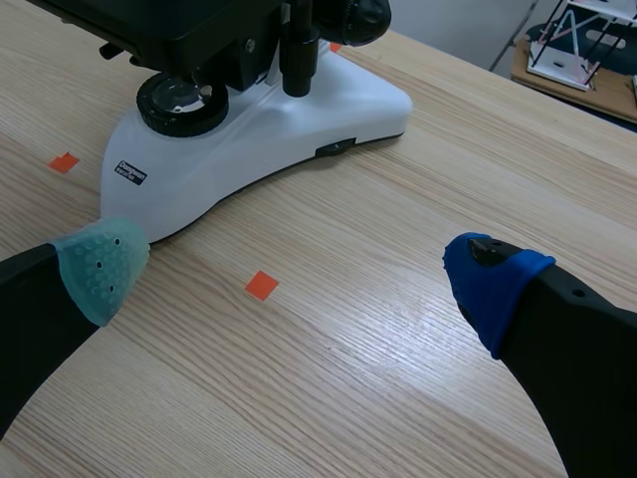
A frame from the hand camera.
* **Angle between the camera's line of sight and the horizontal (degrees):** 58
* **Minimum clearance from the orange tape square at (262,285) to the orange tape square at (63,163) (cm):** 19.5
